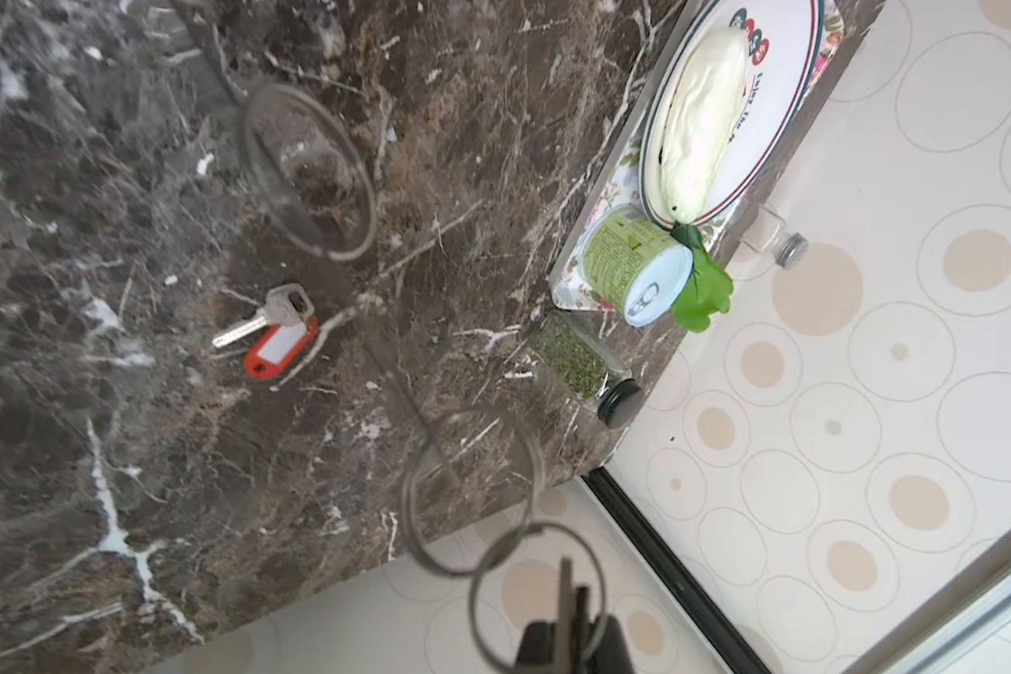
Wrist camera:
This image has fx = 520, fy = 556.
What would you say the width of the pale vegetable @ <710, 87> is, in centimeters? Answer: 4.6
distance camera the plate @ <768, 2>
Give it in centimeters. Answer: 38.3
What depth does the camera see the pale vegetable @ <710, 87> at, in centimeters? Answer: 35.2
